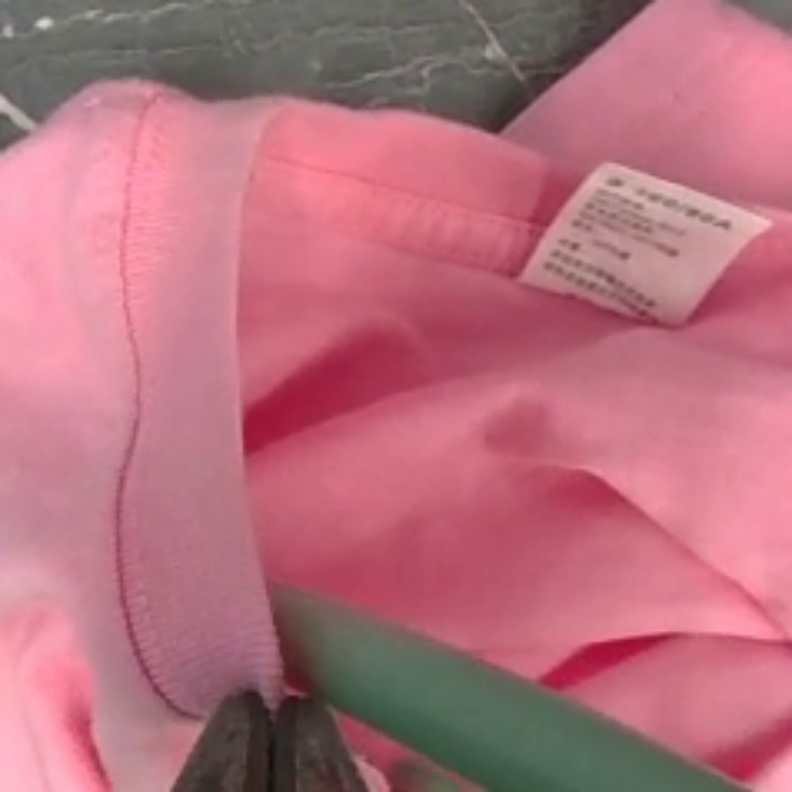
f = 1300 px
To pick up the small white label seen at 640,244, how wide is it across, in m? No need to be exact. 0.03 m.
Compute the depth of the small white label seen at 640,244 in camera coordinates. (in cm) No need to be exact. 23 cm.
